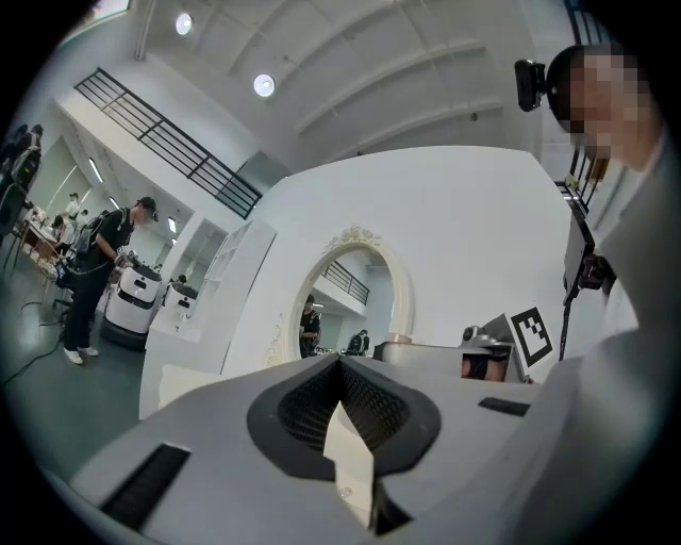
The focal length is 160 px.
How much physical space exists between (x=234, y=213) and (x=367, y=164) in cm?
297.6

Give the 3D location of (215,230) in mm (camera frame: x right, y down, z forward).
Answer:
(-2559, -870, 2748)

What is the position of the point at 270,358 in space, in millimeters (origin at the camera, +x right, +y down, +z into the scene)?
(-313, 386, 641)

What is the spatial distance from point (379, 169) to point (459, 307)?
38.71 inches

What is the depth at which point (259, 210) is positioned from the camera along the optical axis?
267.9 cm

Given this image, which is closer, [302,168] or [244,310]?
[244,310]

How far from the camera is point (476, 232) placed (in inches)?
17.57

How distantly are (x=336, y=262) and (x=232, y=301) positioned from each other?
942 millimetres

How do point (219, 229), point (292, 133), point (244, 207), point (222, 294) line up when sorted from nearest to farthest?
1. point (222, 294)
2. point (219, 229)
3. point (244, 207)
4. point (292, 133)

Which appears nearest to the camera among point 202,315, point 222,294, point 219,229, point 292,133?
point 222,294

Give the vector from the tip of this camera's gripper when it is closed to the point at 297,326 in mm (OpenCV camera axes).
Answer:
(-204, 191, 588)

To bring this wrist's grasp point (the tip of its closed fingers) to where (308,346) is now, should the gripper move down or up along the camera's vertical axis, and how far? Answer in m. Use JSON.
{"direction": "down", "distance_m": 0.268}

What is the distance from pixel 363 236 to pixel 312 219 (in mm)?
643

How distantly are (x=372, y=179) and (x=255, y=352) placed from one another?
1.310 m

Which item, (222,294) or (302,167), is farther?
(302,167)

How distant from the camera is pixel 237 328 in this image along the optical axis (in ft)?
3.628

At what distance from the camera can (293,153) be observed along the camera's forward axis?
13.045 feet

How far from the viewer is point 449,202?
1.821 ft

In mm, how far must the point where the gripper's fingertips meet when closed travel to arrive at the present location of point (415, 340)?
402

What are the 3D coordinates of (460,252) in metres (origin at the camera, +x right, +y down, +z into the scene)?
(0.397, -0.066, 0.458)

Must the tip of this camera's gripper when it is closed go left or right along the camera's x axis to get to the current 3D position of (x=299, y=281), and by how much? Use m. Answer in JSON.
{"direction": "left", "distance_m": 0.210}

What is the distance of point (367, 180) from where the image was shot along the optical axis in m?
0.979

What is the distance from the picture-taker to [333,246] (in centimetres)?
73.1

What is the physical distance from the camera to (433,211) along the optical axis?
58.6 centimetres

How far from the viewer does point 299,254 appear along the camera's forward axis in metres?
1.022

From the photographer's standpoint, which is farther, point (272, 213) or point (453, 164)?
point (272, 213)

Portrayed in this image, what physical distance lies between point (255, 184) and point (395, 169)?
5.384 metres
